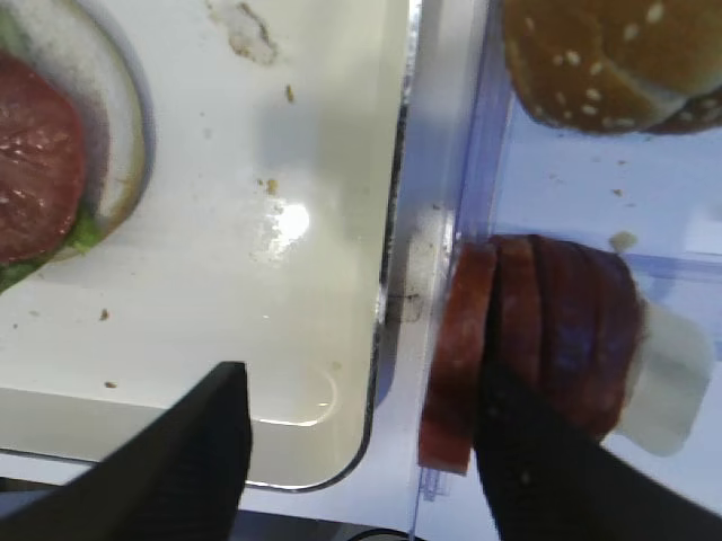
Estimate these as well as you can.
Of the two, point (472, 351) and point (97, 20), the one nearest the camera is point (472, 351).
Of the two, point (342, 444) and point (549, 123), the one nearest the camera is point (549, 123).
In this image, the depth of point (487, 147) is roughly 17.6 cm.
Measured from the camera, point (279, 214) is 18.9 cm away.
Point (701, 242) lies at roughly 18.0 cm from the camera.
